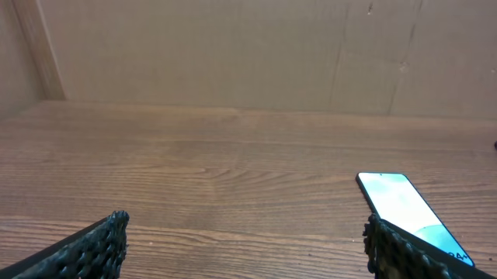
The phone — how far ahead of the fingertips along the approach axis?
I'd say 0.196m.

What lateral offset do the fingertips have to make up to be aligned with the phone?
For the phone: 0.198m to the right.

